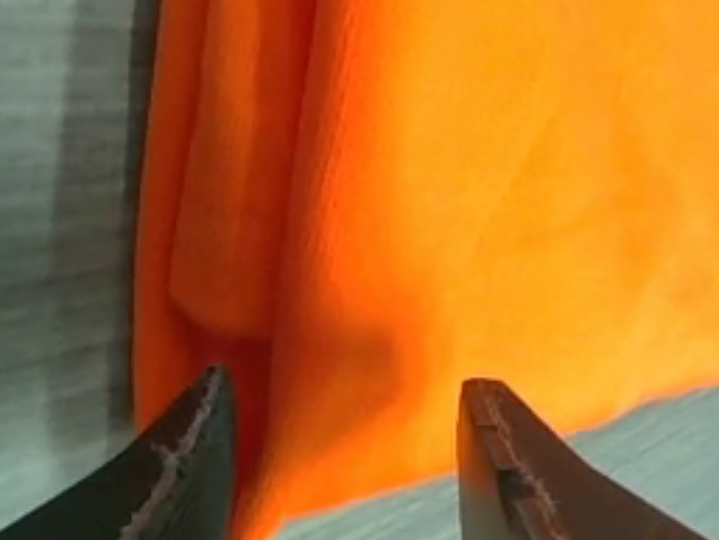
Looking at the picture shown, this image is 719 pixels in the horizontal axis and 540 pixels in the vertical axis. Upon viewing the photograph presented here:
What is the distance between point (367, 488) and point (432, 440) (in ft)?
0.050

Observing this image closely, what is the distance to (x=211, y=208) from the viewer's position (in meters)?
0.155

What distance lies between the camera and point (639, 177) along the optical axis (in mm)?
219

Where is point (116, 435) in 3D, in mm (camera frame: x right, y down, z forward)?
(-36, 25, 165)

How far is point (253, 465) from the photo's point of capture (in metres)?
0.164

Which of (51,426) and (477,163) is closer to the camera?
(51,426)

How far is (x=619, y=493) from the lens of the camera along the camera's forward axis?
10.0cm

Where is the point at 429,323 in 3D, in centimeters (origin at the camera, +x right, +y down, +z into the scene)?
(1.1, 0.9, 17.6)

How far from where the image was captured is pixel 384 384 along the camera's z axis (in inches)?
6.77

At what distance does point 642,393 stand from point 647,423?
7.6 centimetres

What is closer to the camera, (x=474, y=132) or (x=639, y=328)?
(x=474, y=132)

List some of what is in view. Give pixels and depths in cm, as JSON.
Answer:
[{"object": "folded bright orange fabric t-shirt", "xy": [600, 1], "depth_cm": 19.5}]

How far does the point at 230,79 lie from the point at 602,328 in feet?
0.339

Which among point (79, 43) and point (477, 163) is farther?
point (477, 163)

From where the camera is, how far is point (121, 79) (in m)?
0.150

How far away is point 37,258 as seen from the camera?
14.7 cm

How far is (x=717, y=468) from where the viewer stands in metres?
0.367
